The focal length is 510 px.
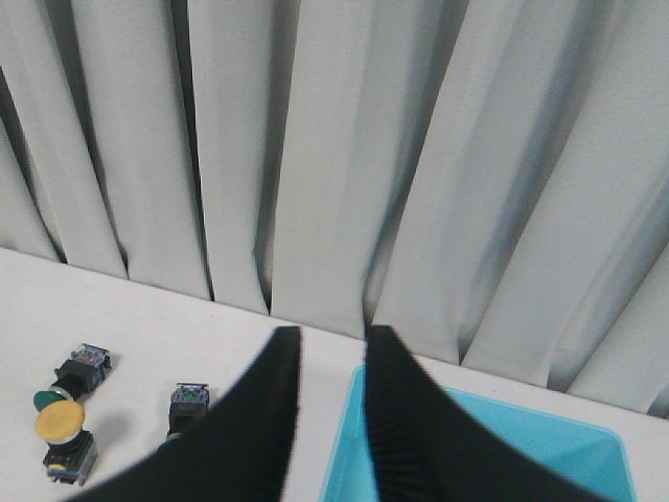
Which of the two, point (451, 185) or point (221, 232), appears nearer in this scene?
point (451, 185)

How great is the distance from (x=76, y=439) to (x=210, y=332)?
8.17 inches

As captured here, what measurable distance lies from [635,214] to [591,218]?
3.6cm

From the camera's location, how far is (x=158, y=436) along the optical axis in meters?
0.518

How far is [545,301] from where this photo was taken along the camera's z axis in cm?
52.5

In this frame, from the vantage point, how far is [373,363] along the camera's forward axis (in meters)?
0.094

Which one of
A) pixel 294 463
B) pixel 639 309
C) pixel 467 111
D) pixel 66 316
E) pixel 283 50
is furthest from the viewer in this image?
pixel 66 316

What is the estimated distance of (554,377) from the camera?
0.620 meters

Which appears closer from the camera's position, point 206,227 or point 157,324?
point 206,227

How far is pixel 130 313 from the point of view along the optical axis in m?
0.648

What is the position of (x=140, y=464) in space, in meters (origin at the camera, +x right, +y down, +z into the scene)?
(-0.023, 0.027, 0.063)

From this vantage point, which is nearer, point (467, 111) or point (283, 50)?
point (467, 111)

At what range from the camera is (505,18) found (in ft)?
1.239

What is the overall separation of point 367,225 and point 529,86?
0.194m

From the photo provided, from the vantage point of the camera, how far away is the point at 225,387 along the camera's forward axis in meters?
0.573

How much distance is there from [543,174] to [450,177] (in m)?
0.090

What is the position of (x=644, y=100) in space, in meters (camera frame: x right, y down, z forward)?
(0.235, -0.103, 0.390)

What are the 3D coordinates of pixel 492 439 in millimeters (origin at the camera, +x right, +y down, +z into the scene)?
(22, 28, 71)

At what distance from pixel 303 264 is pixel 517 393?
0.295 m

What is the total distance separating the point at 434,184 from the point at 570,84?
0.136 metres

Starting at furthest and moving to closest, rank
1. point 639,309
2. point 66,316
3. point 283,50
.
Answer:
point 66,316 → point 639,309 → point 283,50

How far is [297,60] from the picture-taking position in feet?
1.437

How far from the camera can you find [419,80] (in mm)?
442
